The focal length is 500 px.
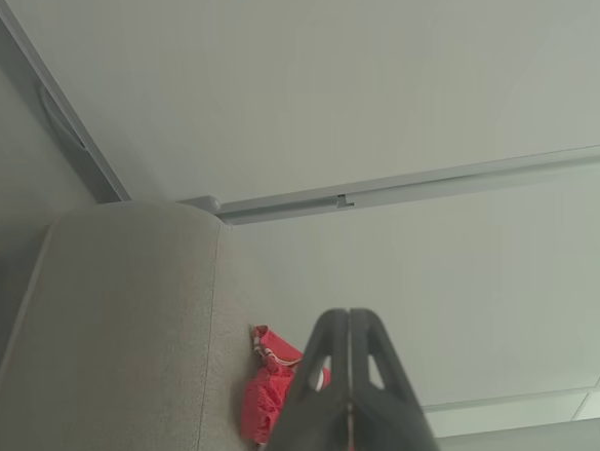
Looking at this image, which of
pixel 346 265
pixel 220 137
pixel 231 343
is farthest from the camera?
pixel 346 265

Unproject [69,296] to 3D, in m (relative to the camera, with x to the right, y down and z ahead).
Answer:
(-0.261, 0.082, 0.593)

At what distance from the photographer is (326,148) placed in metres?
0.92

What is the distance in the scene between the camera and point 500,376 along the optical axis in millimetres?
1428

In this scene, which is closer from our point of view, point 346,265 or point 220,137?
point 220,137

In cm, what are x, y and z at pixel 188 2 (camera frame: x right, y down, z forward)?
(-14.9, -30.2, 74.2)

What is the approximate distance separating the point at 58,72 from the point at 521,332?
46.06 inches

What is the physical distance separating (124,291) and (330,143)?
463 millimetres

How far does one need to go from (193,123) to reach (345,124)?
252 mm

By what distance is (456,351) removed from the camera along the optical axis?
1.33m

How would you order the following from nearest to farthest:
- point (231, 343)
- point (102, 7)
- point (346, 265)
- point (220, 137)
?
point (231, 343)
point (102, 7)
point (220, 137)
point (346, 265)

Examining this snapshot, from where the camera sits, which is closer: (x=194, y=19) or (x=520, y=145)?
(x=194, y=19)

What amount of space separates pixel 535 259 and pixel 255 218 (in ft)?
2.05

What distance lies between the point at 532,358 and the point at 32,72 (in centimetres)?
134.4

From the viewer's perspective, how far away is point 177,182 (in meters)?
0.97

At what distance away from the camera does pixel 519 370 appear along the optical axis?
1402 millimetres

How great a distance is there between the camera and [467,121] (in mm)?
875

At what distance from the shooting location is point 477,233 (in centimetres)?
103.5

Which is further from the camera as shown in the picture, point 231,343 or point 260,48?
point 260,48

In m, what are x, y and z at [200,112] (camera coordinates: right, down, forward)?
(-0.158, -0.181, 0.864)

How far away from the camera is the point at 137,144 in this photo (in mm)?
907

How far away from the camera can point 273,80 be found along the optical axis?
82.4 cm

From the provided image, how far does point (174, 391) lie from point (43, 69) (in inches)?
21.78
